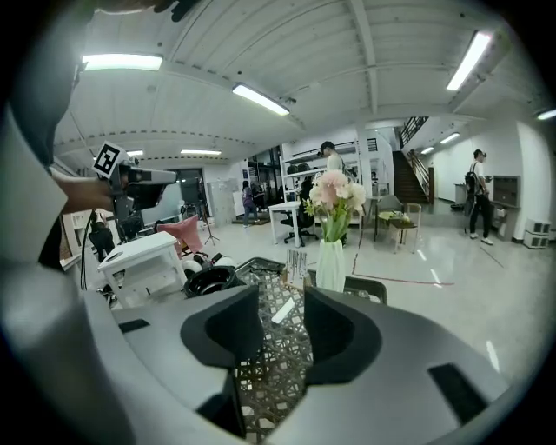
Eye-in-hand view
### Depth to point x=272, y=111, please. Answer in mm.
2424 mm, roughly.

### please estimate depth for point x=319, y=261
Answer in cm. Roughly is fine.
Maybe 29 cm.

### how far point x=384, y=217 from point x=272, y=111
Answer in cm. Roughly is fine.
Somewhere around 312 cm.

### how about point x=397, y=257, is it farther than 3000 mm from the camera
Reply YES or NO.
NO.

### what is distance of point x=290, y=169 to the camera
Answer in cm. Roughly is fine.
I'd estimate 347 cm.

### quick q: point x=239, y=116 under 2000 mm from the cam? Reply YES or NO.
NO.

